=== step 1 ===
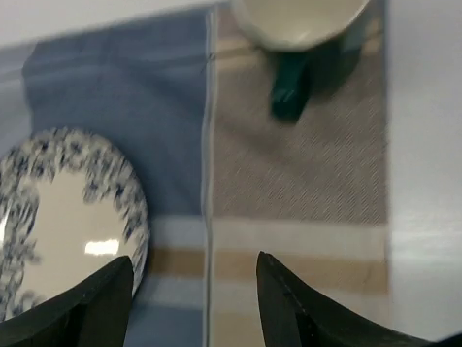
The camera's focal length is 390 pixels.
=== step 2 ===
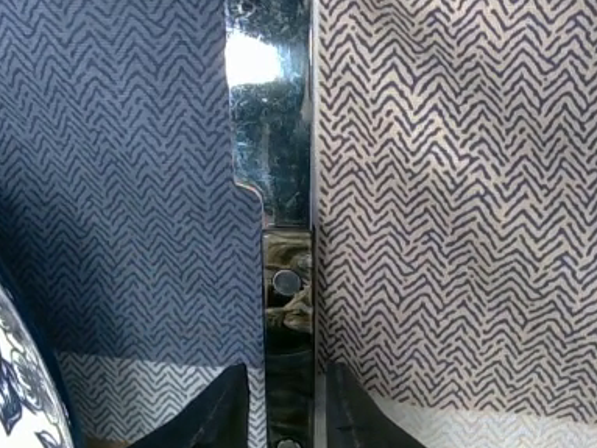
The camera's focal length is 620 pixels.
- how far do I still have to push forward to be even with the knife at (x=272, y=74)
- Approximately 0.031 m
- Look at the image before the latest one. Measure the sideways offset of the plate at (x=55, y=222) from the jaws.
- 0.148 m left
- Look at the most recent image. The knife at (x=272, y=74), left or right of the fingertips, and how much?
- 0.002 m left
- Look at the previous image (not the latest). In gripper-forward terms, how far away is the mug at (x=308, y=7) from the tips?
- Approximately 0.149 m
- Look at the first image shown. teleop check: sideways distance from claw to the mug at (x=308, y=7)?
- 0.064 m right
